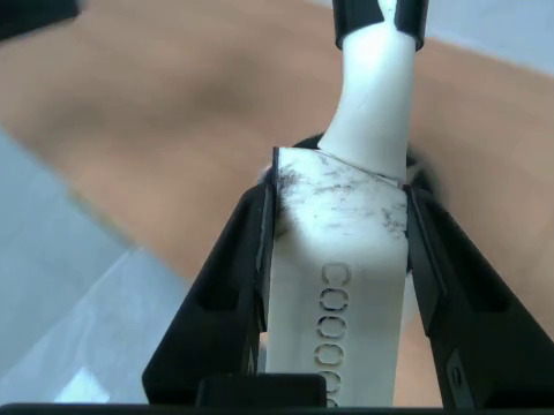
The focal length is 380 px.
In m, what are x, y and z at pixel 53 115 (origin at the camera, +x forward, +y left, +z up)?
(0.752, 0.422, 0.175)

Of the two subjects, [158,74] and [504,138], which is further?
[158,74]

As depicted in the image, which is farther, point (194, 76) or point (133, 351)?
point (133, 351)

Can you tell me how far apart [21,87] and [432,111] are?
0.828 meters

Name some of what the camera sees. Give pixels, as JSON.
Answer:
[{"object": "white knife", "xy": [371, 115]}]

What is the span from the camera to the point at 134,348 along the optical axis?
4.385 feet

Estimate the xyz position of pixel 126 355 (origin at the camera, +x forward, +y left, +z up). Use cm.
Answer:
(133.2, 51.0, -50.8)

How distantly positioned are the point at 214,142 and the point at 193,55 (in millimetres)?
259

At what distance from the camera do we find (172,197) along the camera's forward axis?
1.907 ft

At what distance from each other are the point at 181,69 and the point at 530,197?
651 millimetres

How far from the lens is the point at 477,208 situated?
1.570 feet

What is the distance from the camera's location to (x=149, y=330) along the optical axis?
4.448 feet

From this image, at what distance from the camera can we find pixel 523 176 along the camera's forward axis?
0.490 meters

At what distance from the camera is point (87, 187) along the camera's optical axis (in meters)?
0.625

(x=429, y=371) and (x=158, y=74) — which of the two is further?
(x=158, y=74)

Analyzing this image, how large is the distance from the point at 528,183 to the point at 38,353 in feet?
5.276

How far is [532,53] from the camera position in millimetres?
554

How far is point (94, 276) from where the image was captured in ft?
4.642
